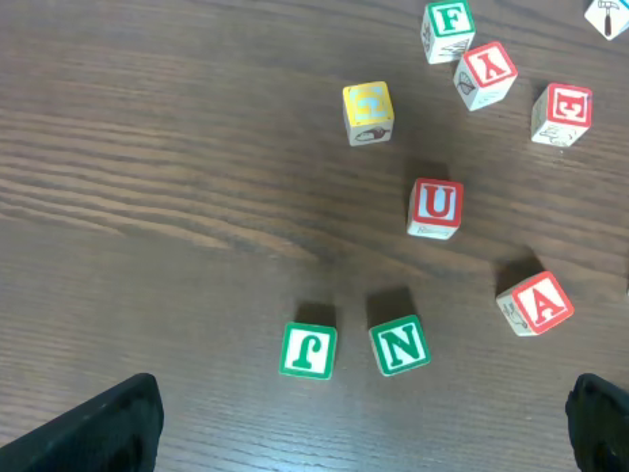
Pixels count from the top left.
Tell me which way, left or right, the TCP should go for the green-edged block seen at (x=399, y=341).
right

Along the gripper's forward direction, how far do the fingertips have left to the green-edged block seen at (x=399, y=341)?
about 136 mm

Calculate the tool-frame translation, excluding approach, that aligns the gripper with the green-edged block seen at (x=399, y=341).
right: 23 mm, then down: 92 mm

